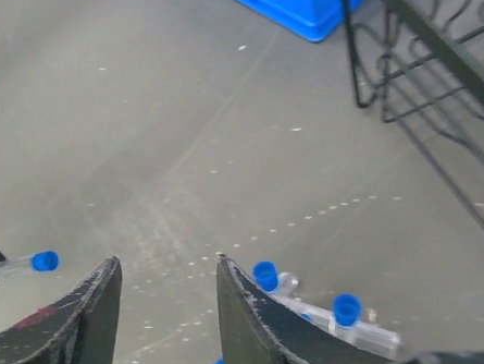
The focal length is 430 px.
**Question:** Would lifting the blue cap at (x=347, y=307) straight up in the picture leave it on the right side of the image? Answer in JSON.
**Answer:** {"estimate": "yes"}

**Question:** If a spotlight crossed the photo starting at the right edge, would it light the blue cap at (x=347, y=307) before or after lighting the centre? Answer in JSON.
**Answer:** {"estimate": "before"}

